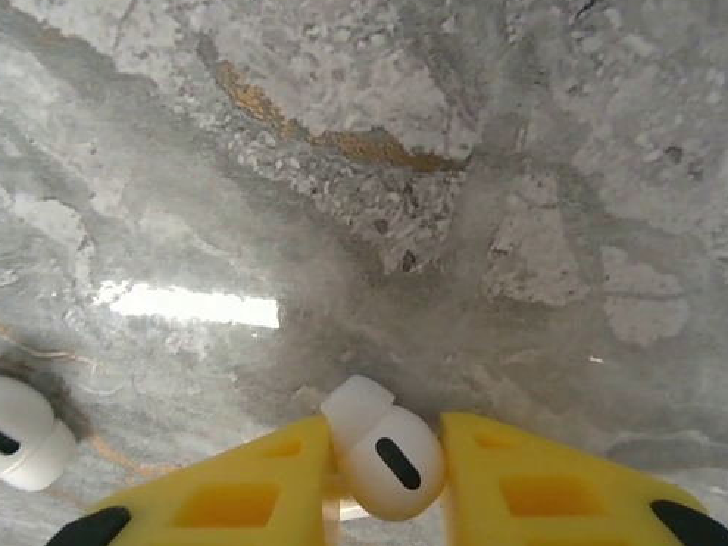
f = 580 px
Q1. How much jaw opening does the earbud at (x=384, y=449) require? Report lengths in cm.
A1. 1.5 cm wide.

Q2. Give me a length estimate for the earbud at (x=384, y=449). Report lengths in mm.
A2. It comes to about 22 mm.

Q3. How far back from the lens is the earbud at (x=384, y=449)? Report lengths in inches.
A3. Roughly 3.3 in from the viewpoint.

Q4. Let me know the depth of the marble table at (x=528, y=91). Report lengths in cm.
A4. The marble table at (x=528, y=91) sits about 7.5 cm away.

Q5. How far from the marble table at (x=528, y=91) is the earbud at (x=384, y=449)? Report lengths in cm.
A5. Just about 5.5 cm.

